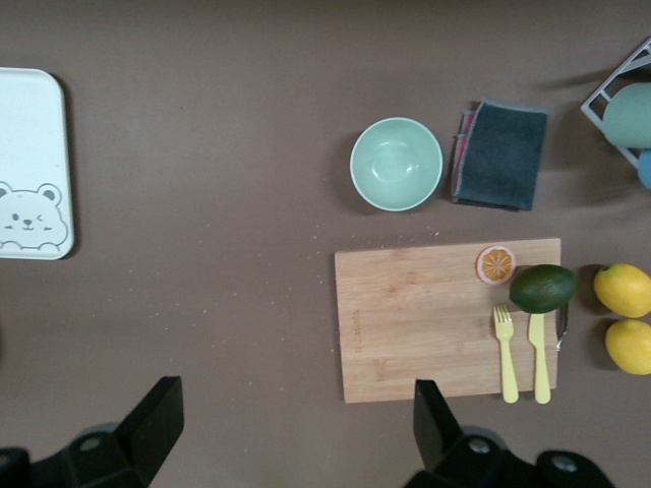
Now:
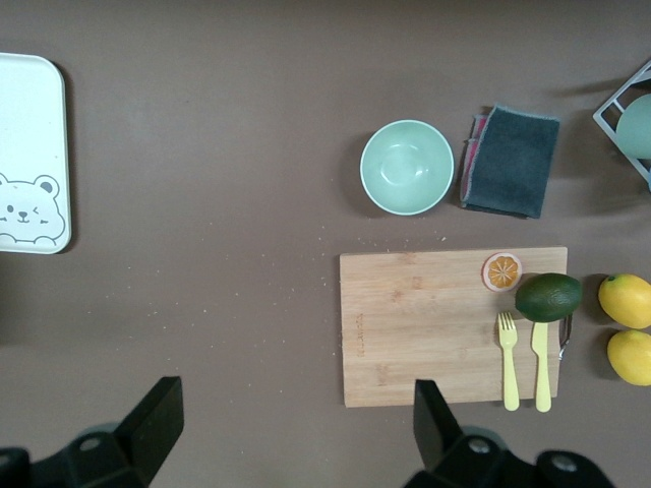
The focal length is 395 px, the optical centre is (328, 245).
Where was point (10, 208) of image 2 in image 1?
[15, 217]
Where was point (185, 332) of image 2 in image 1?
[186, 333]
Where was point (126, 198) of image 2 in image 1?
[125, 203]
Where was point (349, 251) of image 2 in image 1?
[344, 249]
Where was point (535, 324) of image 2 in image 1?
[531, 316]
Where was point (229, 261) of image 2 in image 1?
[227, 262]
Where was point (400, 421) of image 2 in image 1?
[400, 416]
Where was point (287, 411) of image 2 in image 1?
[288, 408]
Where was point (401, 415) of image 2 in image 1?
[400, 409]
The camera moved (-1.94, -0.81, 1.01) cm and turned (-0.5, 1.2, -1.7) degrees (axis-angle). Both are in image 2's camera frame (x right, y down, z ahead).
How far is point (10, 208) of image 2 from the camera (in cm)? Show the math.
Same point in image 1: (15, 217)
Lens distortion: small
With the camera's turn undone = (15, 217) rotated by (0.5, -1.2, 1.7) degrees = (2, 203)
Shift in x = 2 - 10 = -8 px, too small to triangulate
Estimated depth ≈ 55.4 cm
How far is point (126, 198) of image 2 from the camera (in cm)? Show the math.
Same point in image 1: (125, 203)
Lens distortion: small
With the camera's turn undone = (125, 203) rotated by (0.5, -1.2, 1.7) degrees = (116, 193)
Shift in x = 116 - 126 = -10 px
Pixels from centre = 116 - 328 = -212 px
Depth = (focal length * move right - pixels from centre * move ahead) / shift = (395 * (-1.94) - (-212) * 1.01) / (-10) = (-766.3 - (-214.12)) / (-10) = -552.18 / (-10) = 55.2 cm
